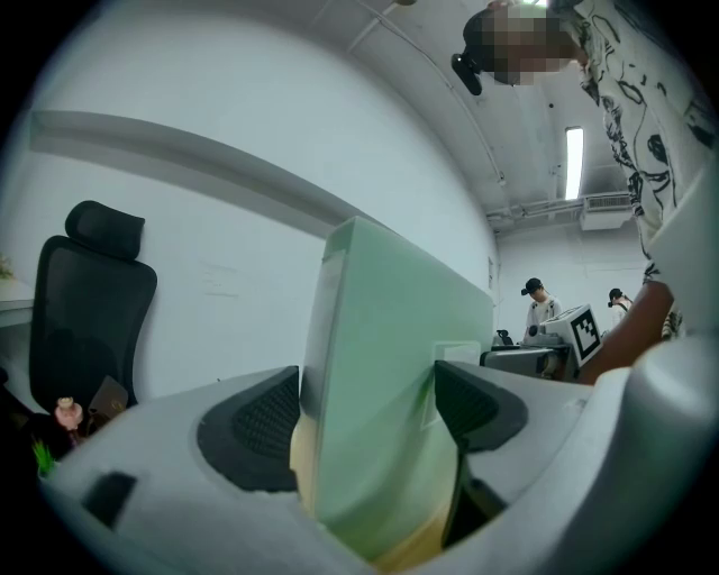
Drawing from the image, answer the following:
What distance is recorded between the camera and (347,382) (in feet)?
0.217

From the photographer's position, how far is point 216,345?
515mm

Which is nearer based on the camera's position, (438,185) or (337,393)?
(337,393)

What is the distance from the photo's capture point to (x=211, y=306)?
1.690 feet

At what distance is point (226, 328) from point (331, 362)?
720 millimetres

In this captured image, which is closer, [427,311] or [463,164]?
[427,311]

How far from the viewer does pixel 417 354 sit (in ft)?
0.285

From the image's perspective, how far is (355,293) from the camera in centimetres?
7.2

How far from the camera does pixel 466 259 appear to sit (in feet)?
5.528

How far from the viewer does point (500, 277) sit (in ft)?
9.421

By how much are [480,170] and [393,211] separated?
202.7cm

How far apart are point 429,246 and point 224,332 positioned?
4.225 feet

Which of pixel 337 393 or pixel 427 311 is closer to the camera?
pixel 337 393

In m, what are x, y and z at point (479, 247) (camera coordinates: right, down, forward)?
(1.626, -0.522, 2.064)

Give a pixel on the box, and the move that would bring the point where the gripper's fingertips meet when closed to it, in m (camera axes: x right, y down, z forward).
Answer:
(382, 392), offset (0.002, 0.000, -0.035)

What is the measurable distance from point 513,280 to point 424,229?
9.739 feet

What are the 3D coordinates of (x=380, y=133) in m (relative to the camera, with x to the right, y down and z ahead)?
(0.118, -1.004, 0.893)

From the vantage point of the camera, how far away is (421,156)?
120.3 centimetres
